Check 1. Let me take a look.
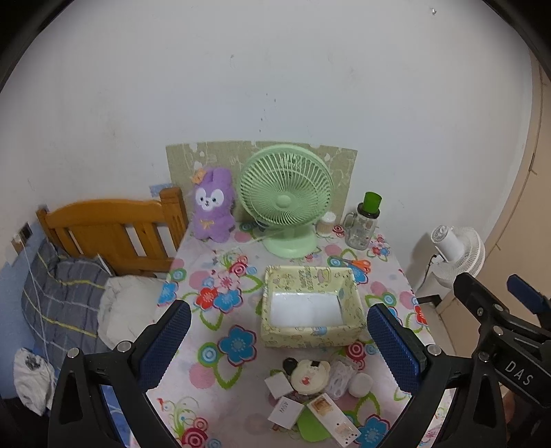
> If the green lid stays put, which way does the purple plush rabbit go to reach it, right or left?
right
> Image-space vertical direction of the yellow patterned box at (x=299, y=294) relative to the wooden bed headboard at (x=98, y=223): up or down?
down
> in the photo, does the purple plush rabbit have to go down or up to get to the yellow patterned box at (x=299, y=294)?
down
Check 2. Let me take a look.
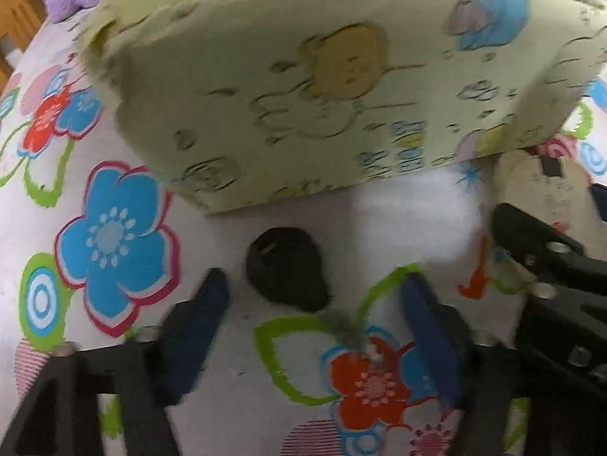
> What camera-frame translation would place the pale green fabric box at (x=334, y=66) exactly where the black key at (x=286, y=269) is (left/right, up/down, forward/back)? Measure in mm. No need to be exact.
left: 16; down: 60; forward: 57
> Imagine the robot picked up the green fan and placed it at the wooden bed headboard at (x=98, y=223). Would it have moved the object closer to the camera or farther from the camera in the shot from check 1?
farther
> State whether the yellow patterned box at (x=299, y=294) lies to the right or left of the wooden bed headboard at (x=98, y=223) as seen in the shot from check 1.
right
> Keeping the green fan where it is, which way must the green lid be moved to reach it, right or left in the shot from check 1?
left
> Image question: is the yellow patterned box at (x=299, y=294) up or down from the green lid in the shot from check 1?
down
